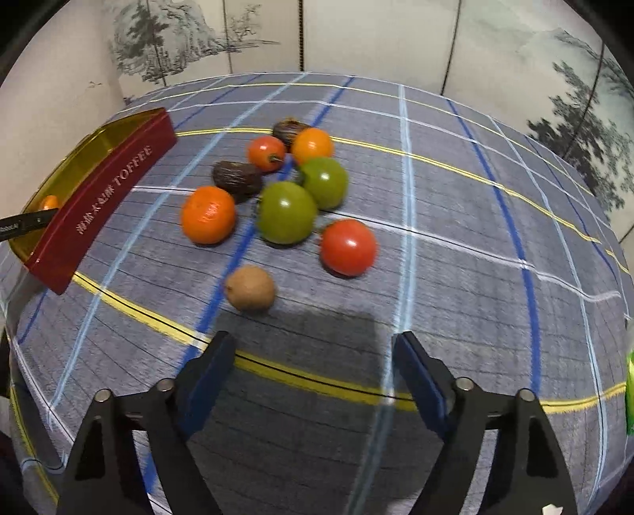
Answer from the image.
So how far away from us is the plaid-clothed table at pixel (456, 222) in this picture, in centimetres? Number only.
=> 16.5
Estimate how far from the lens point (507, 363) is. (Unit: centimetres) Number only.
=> 10.7
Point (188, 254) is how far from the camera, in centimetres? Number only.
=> 14.8
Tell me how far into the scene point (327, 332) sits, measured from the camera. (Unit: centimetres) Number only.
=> 12.3
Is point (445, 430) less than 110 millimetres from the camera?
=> Yes.
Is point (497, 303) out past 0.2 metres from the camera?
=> No.
